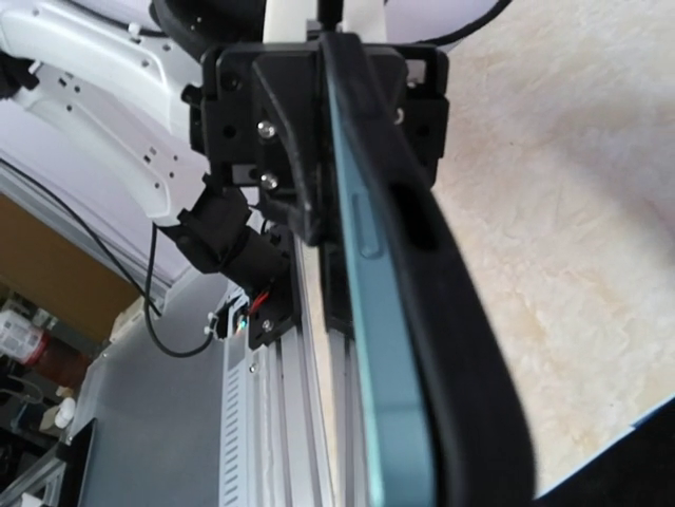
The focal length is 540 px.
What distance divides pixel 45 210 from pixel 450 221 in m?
0.619

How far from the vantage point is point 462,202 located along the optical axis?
18.57 inches

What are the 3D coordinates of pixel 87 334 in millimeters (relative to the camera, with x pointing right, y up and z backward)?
(-812, -266, -1678)

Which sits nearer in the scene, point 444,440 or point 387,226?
point 444,440

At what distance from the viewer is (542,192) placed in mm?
406

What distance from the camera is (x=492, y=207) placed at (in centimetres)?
43.9

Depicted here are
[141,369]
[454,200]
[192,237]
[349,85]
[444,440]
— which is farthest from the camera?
[141,369]

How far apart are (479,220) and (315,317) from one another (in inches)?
7.41

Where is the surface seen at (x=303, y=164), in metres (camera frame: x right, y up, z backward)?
(-0.009, 0.026, -0.156)

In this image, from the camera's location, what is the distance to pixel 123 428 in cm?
68.9

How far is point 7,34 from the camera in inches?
13.14

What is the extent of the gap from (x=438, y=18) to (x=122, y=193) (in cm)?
52.2

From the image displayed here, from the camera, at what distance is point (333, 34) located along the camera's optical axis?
151 mm

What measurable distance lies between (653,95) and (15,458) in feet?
13.328

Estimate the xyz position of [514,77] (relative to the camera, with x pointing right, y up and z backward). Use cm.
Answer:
(18.9, 18.3, -52.9)

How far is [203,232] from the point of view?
1.753 ft

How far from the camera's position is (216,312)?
68.4cm

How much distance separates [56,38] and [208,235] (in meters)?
0.254

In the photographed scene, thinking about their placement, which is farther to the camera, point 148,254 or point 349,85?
point 148,254

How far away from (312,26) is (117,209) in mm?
672

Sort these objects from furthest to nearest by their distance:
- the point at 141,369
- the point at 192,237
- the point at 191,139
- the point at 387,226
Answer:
the point at 141,369 > the point at 192,237 > the point at 191,139 > the point at 387,226

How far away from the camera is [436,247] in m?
0.078

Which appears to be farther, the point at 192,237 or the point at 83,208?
the point at 83,208
